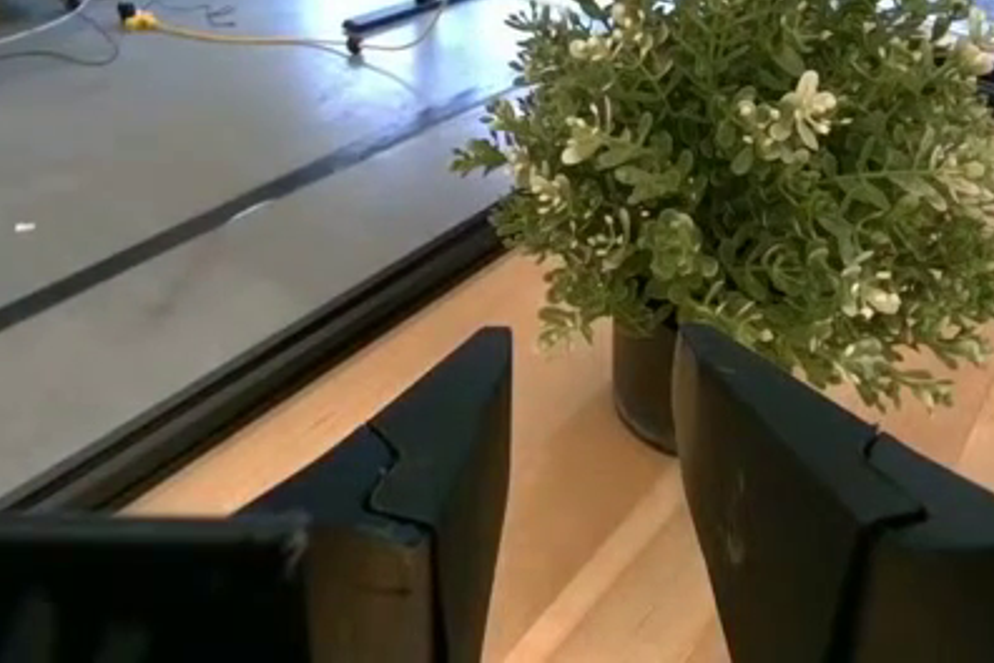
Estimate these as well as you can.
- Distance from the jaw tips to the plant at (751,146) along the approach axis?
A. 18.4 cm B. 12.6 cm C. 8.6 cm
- B
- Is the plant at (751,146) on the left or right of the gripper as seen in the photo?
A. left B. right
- B
